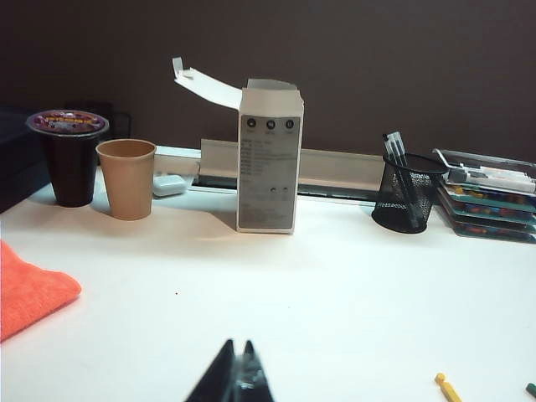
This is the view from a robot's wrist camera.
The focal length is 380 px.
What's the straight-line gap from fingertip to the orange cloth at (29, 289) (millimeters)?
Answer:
347
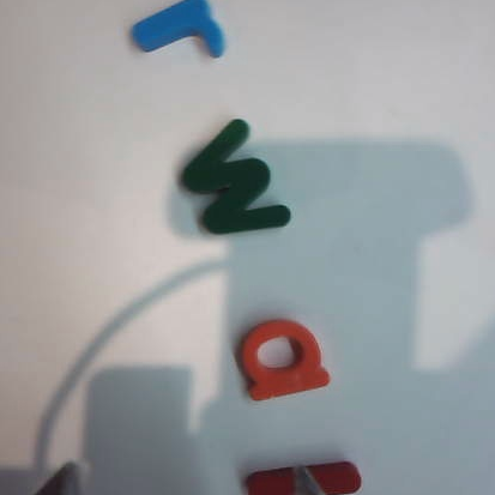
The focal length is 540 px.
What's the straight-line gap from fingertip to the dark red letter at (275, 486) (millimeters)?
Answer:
68
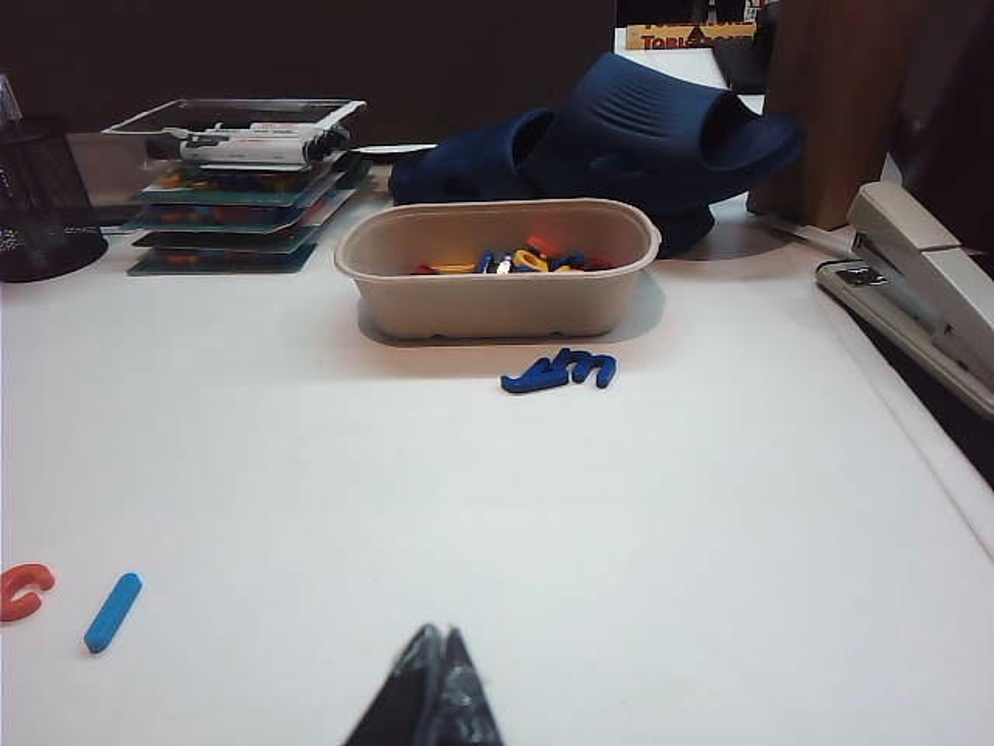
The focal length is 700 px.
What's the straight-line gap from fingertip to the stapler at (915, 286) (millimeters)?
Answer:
374
